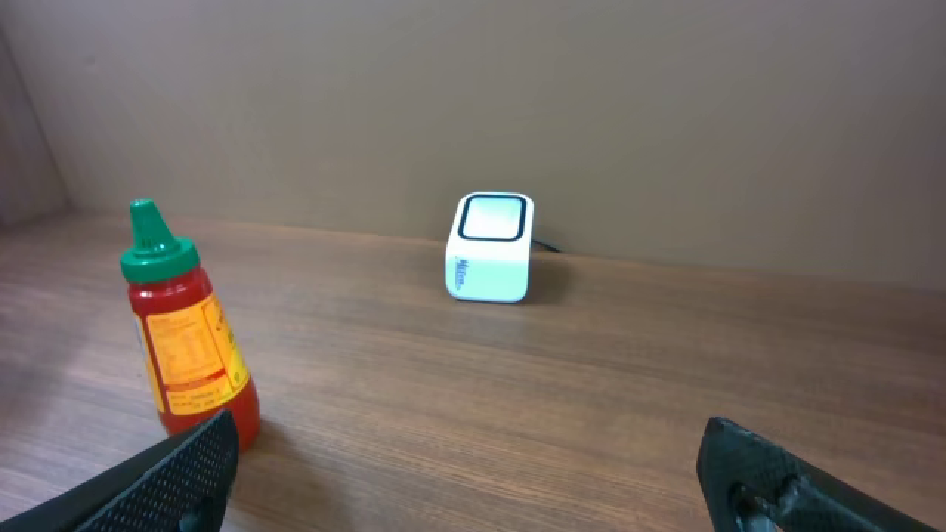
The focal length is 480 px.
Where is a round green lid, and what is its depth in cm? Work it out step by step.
Position in the image: (158, 259)
Opposite edges: (160, 215), (160, 280)
Apparent span = 280 - 215 = 65 px
Actual span ≈ 4.0 cm
Distance from the camera = focal length · actual span / apparent span = 480 · 4.0 / 65 = 29.5 cm
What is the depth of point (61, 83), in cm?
78.9
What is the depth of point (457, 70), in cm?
58.3
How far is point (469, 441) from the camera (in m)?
0.345
